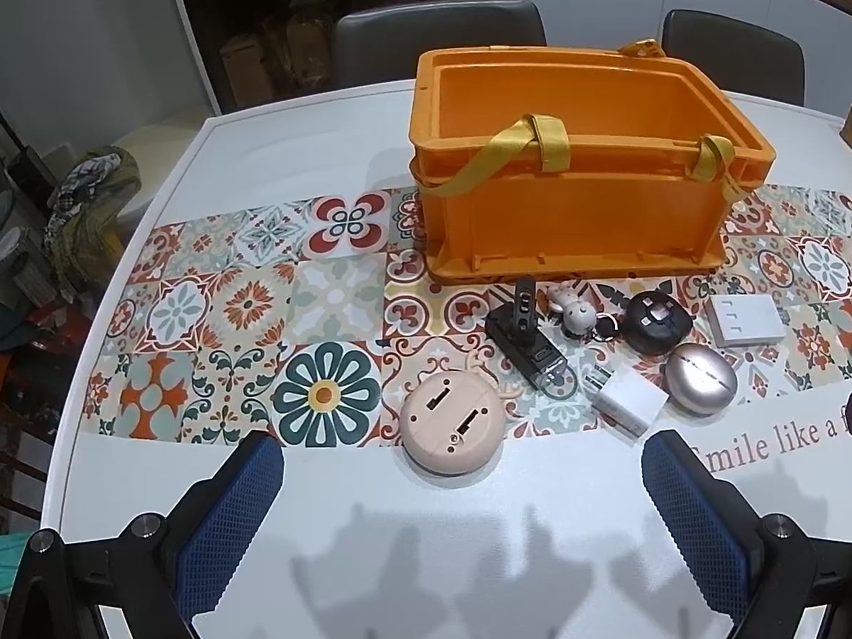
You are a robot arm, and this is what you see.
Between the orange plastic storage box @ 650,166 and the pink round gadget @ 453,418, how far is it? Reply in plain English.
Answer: It's about 22.8 centimeters.
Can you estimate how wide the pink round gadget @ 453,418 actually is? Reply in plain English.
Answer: It measures about 6.9 centimeters.
